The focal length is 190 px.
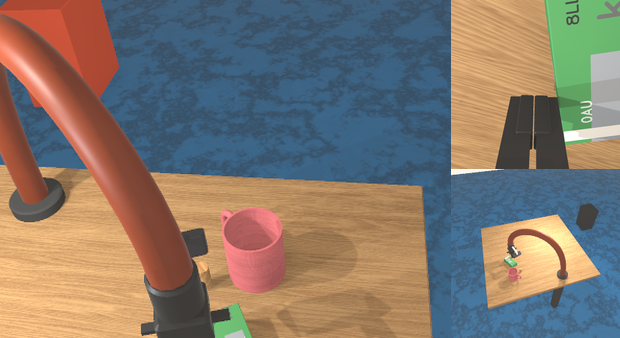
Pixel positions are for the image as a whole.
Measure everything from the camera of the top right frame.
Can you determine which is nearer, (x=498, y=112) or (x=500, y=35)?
(x=500, y=35)

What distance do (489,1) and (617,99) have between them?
112mm

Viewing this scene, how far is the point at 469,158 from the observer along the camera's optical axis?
217 mm

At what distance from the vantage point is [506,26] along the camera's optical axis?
0.141 m

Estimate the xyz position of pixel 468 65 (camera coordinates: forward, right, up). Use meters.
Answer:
(0.158, -0.056, 0.015)

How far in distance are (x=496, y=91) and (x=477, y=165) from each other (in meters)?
0.109

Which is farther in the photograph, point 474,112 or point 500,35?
point 474,112

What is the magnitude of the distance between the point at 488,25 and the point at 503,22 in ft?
0.036

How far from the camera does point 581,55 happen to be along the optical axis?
111 millimetres

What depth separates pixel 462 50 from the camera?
0.151 m

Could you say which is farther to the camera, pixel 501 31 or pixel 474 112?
pixel 474 112

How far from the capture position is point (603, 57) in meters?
0.111

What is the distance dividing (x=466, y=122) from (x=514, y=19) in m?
0.114

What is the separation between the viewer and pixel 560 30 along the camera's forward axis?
103 mm

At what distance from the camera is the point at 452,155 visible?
214 millimetres

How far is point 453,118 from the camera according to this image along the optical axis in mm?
187

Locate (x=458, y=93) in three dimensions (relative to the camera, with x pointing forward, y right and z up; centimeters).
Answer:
(17.1, -7.0, -0.8)
